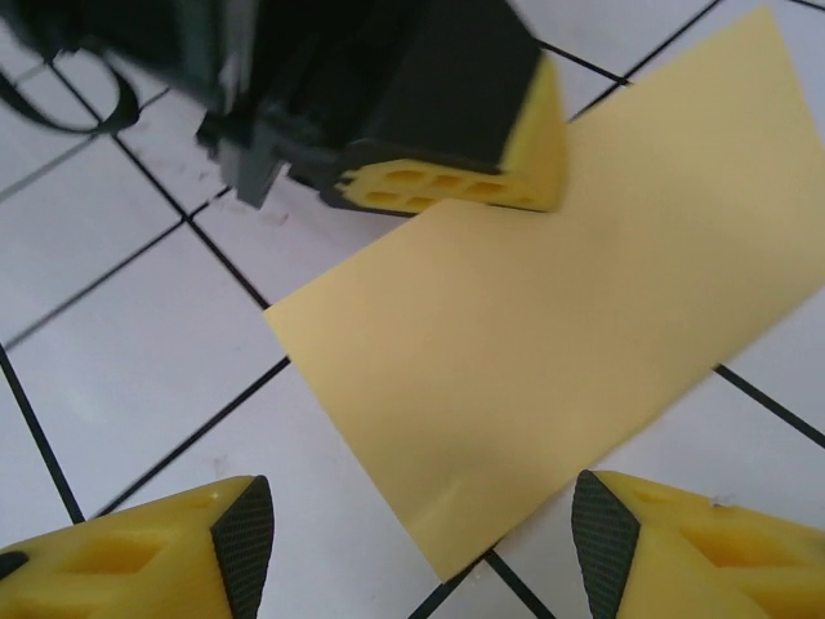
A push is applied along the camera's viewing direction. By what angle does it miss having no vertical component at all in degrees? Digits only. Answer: 59
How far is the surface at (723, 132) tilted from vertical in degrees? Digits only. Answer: 48
